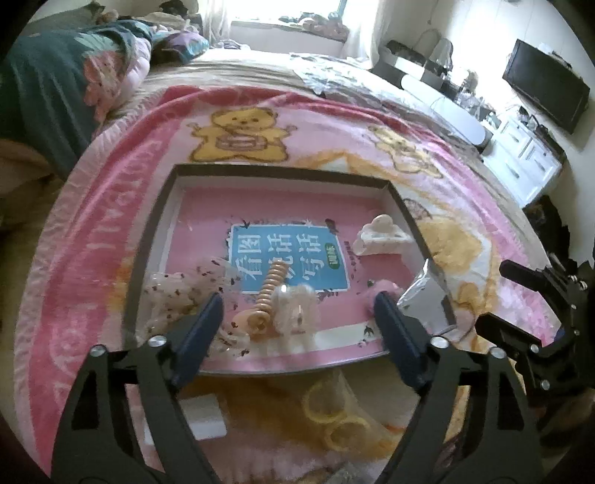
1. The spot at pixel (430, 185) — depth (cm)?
42.0 cm.
